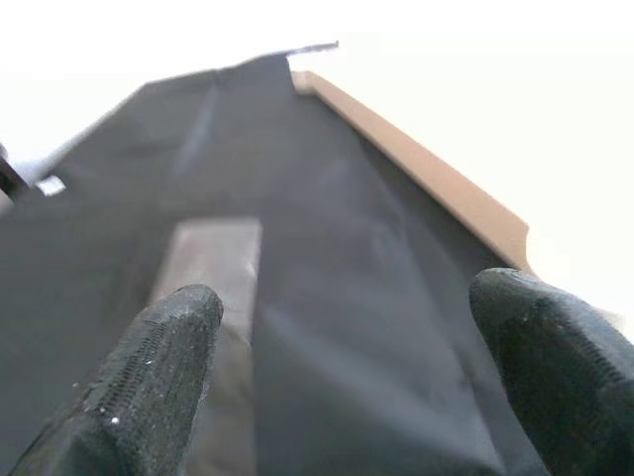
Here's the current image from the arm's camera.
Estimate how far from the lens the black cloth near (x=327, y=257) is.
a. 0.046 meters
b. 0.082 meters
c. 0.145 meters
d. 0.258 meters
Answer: d
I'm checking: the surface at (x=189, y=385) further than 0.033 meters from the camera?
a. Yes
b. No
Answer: a
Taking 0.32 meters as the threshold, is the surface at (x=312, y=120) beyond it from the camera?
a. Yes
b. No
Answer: a
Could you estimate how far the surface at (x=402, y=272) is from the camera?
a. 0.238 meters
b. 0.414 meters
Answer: a
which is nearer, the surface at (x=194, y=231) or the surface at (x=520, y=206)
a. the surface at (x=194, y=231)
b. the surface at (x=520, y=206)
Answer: b
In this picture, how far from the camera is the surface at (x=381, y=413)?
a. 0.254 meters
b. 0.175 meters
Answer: b
